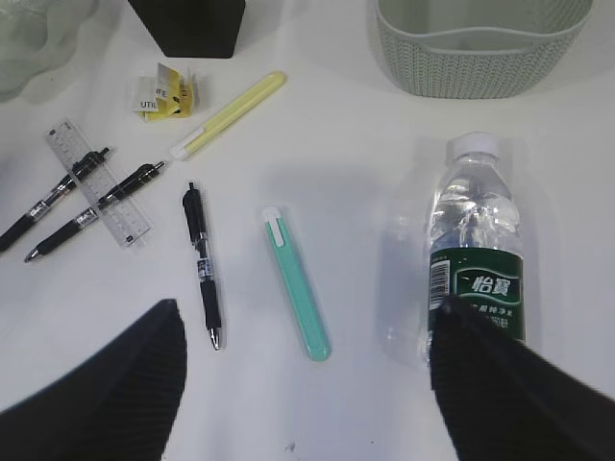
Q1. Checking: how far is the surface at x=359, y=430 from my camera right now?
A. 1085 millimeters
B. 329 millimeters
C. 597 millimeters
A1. B.

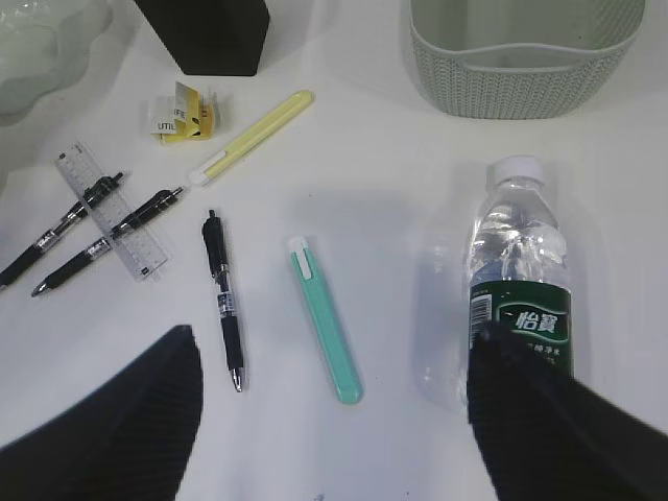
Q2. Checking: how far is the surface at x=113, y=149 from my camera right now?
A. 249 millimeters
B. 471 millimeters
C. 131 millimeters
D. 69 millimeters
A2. B.

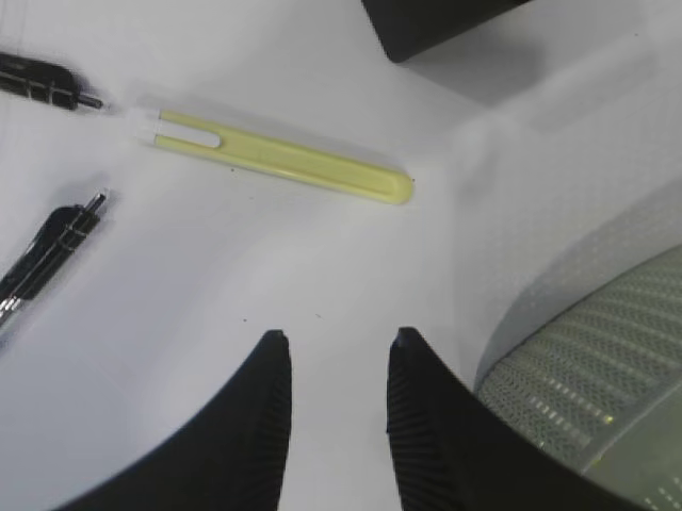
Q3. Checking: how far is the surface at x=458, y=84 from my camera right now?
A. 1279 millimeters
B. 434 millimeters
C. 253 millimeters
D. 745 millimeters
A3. C.

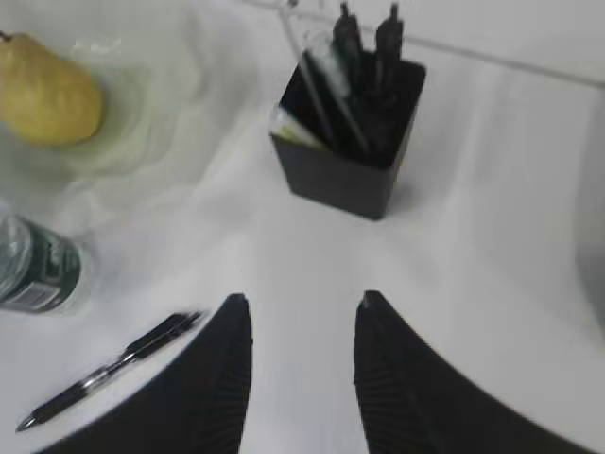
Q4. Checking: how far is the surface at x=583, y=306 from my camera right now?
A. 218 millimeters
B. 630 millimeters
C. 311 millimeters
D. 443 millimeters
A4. C.

